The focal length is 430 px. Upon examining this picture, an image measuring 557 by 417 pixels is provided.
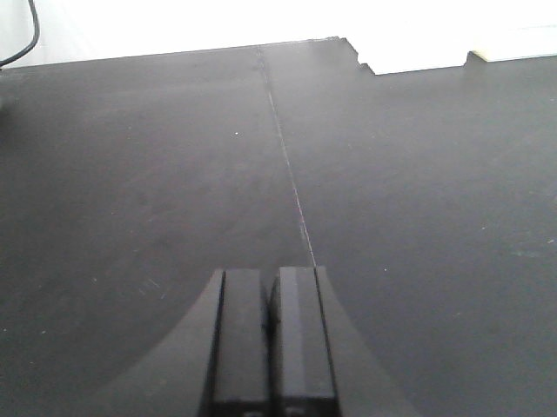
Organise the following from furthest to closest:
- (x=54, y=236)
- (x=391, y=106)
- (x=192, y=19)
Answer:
(x=192, y=19), (x=391, y=106), (x=54, y=236)

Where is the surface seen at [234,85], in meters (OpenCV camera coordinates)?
(-0.049, -0.149, 0.618)

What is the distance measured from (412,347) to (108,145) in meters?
0.385

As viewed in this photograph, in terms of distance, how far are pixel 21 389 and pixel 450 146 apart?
16.12 inches

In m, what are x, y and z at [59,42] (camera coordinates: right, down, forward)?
(-0.358, -0.252, 0.741)

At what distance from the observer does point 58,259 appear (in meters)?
0.339

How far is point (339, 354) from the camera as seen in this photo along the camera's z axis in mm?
80

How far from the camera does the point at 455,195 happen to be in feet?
1.218

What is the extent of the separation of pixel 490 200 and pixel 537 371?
159 mm

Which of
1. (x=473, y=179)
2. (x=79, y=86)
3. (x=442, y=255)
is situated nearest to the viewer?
(x=442, y=255)

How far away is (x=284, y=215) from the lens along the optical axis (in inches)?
14.36

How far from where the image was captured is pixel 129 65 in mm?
717

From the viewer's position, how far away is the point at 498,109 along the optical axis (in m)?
0.495

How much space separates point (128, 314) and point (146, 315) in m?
0.013

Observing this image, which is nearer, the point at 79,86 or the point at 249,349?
the point at 249,349

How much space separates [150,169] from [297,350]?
1.264ft

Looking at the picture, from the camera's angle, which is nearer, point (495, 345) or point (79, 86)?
point (495, 345)

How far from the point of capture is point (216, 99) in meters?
0.581

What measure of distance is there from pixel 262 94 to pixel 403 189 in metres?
0.271

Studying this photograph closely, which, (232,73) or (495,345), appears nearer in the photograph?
(495,345)

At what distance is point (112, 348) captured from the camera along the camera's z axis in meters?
0.267

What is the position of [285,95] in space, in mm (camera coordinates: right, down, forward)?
(23, -125, 575)

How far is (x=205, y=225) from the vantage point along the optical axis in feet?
1.187
